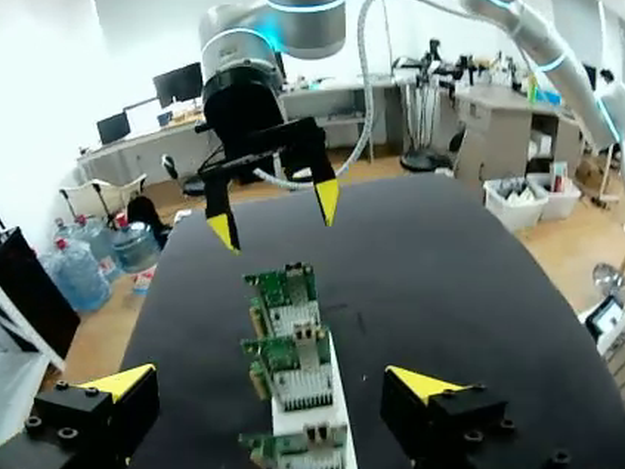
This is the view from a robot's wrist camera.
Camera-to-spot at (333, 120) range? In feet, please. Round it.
8

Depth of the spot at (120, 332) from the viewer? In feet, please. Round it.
4

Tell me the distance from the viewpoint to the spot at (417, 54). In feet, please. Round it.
8

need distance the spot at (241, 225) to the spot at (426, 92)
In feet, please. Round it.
7

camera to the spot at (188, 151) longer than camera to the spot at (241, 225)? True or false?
True.

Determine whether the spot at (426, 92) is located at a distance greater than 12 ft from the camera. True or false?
False.

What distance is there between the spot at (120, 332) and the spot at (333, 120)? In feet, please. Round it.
7

